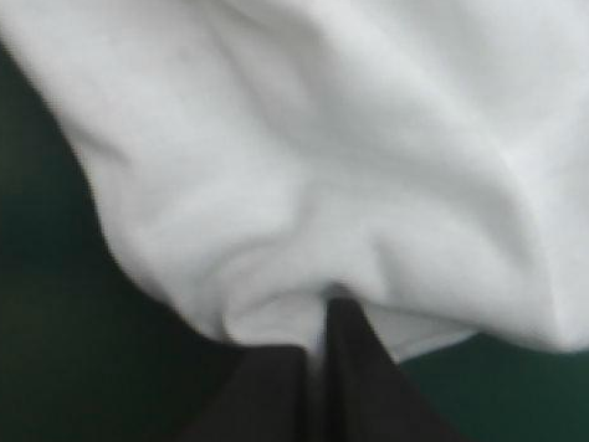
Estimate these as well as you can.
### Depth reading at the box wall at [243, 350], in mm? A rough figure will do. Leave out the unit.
Box wall not found

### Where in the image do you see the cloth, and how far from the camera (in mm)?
[344, 129], 104 mm

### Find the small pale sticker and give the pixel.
Not found

